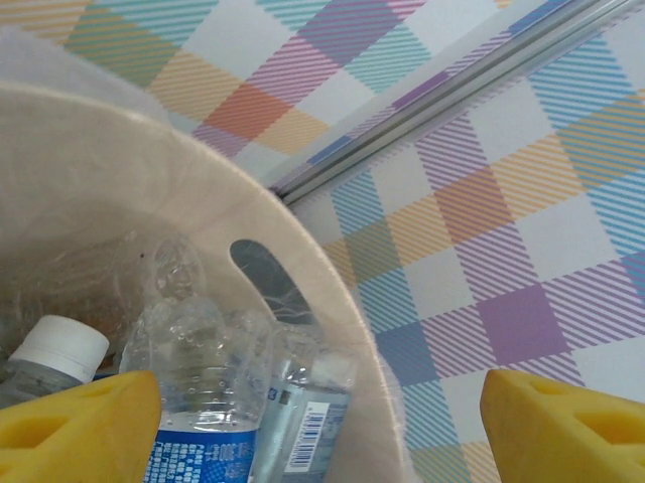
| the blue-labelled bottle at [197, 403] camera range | 13.6cm. |
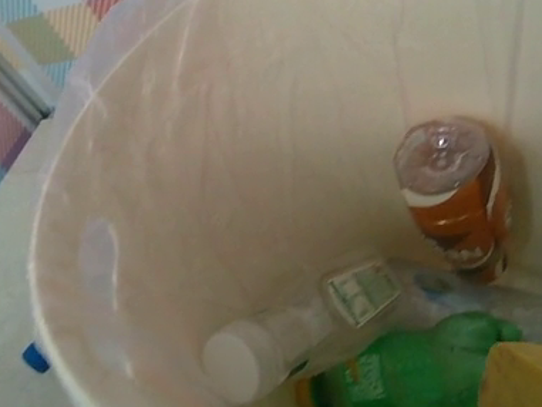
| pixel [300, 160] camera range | 38.3cm. |
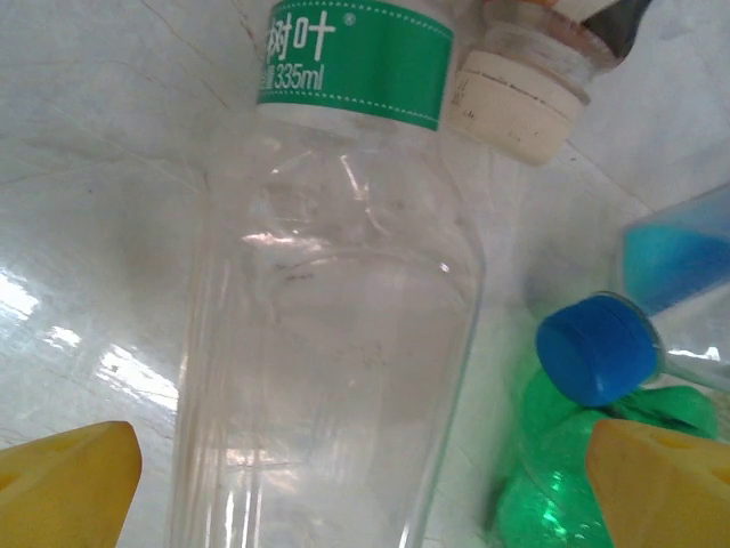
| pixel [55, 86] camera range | 9.9cm. |
